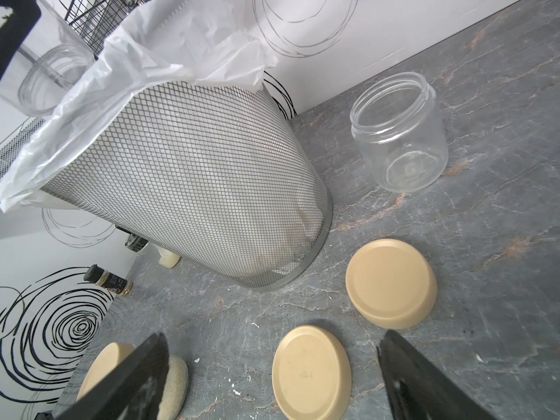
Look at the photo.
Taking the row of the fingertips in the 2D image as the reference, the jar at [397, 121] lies above it.
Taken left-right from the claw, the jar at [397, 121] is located 0.113 m right.
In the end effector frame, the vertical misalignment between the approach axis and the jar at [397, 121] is 0.058 m up.
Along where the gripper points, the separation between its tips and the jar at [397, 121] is 0.170 m.
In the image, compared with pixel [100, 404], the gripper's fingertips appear higher.
